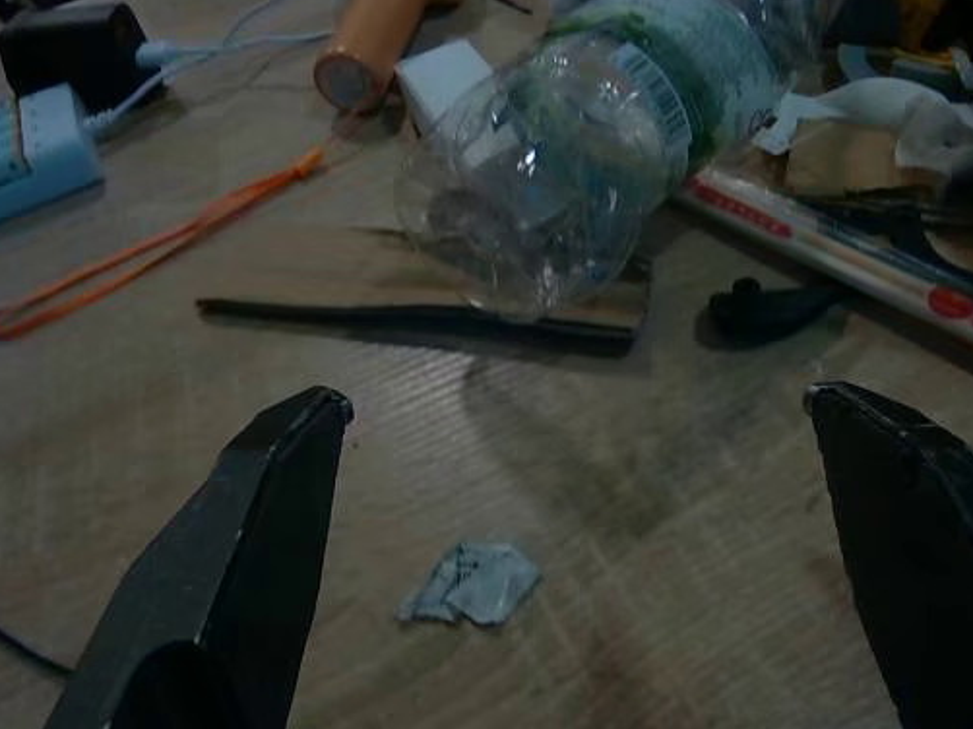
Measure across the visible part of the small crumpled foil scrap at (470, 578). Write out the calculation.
Real span ≈ 2.2 cm
Endpoints: (467, 622), (473, 541)
Span in pixels = √((473 - 467)² + (622 - 541)²) = 81 px
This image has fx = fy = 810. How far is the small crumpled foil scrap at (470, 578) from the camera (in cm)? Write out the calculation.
Depth = focal length · real span / span in pixels = 810 · 2.2 / 81 = 22.0 cm
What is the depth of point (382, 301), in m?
0.288
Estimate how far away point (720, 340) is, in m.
0.272
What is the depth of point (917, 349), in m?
0.262
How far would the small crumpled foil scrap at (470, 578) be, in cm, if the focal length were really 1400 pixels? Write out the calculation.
Depth = focal length · real span / span in pixels = 1400 · 2.2 / 81 = 38.0 cm
